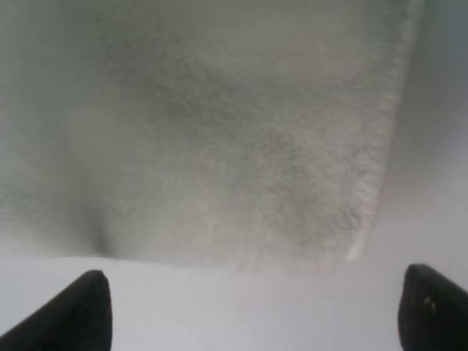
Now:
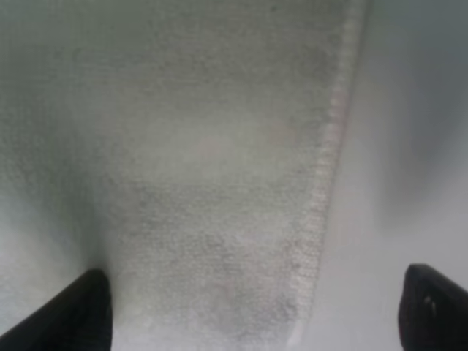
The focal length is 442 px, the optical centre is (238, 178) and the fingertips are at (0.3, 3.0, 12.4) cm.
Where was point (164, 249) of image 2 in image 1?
[235, 143]
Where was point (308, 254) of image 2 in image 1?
[376, 159]
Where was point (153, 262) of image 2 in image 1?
[223, 156]
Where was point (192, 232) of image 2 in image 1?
[263, 128]
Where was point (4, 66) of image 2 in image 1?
out of view
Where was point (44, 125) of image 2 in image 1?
out of view
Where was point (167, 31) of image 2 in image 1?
out of view
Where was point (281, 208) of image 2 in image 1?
[352, 109]
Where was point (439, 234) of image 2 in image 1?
out of view
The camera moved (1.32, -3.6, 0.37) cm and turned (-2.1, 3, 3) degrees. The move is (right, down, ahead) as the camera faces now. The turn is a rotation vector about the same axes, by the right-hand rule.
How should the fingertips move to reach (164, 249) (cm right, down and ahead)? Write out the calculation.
In image 1: (235, 143)
Lens distortion: small
With the camera's turn undone = (235, 143) rotated by (2.1, -3, -3) degrees = (210, 127)
Shift in y = 127 − 249 = -122 px
Pixels from centre = 127 − 178 = -51 px
Depth = (focal length × move down − pixels from centre × move ahead) / shift = (442 × (-3.6) − (-51) × 0.37) / (-122) = (-1591.2 − (-18.87)) / (-122) = -1572.33 / (-122) = 12.9 cm
Right of the camera = (x − centre x) × depth / focal length = (164 − 238) × 12.9 / 442 = -2.2 cm
Down from the camera = (y − centre y) × depth / focal length = (249 − 178) × 12.9 / 442 = 2.1 cm
From the fingertips = (right, down, depth) − fingertips = (-2.2, 2.1, 12.9) − (0.3, 3.0, 12.4) = (-2.5, -0.9, 0.5) cm
Would closing now pinch that exact spot? maybe
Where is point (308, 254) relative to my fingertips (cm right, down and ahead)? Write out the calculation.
In image 1: (376, 159)
Lens distortion: small
With the camera's turn undone = (376, 159) rotated by (2.1, -3, -3) degrees = (350, 137)
Shift in y = 137 − 254 = -117 px
Pixels from centre = 137 − 178 = -41 px
Depth = (focal length × move down − pixels from centre × move ahead) / shift = (442 × (-3.6) − (-41) × 0.37) / (-117) = (-1591.2 − (-15.17)) / (-117) = -1576.03 / (-117) = 13.5 cm
Right of the camera = (x − centre x) × depth / focal length = (308 − 238) × 13.5 / 442 = 2.1 cm
Down from the camera = (y − centre y) × depth / focal length = (254 − 178) × 13.5 / 442 = 2.3 cm
From the fingertips = (right, down, depth) − fingertips = (2.1, 2.3, 13.5) − (0.3, 3.0, 12.4) = (1.8, -0.7, 1.1) cm
Would closing now pinch that exact spot? maybe
